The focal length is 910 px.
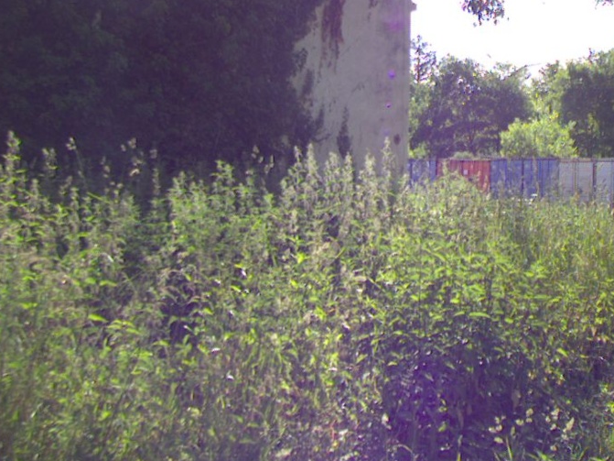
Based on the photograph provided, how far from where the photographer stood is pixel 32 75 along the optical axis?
11.0 meters

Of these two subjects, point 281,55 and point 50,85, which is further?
point 281,55

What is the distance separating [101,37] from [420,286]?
25.2 feet

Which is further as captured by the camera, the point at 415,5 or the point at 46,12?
the point at 415,5

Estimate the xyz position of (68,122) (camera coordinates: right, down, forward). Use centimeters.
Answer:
(-287, -127, 1121)

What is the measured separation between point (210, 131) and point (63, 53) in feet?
6.87

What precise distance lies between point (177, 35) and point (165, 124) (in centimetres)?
117

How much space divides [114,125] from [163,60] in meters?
0.99

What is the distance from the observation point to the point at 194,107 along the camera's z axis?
12.0 metres

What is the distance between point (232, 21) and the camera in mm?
12233

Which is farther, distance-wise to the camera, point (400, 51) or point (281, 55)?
point (400, 51)

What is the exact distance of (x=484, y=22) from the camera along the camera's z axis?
38.7 ft

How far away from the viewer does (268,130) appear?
41.6 feet

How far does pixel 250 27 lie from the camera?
12248mm

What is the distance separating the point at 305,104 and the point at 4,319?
9015mm

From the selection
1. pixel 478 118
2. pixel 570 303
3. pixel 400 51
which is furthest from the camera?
pixel 478 118

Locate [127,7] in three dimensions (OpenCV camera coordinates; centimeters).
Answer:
(-228, -274, 1169)

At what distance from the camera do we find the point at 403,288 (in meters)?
4.80

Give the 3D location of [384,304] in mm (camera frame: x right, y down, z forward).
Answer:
(439, 396, 5060)

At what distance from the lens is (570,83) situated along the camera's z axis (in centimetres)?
6915

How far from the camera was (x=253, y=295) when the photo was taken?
4490mm

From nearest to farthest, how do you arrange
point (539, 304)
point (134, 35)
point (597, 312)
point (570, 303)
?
point (539, 304) → point (570, 303) → point (597, 312) → point (134, 35)

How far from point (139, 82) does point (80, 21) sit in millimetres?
979
